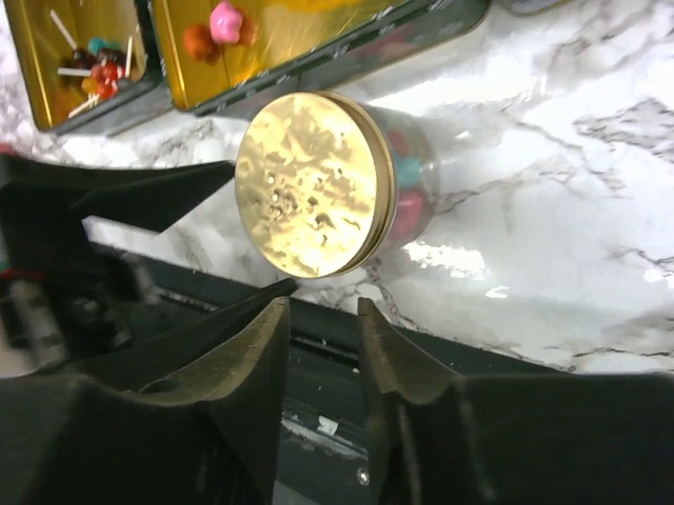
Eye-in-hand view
the jar at pixel (333, 170) forward offset from fingertips along the tool axis (centimeters): 5.6
gripper lateral delta to the jar at pixel (333, 170) (centimeters): right by 0.4
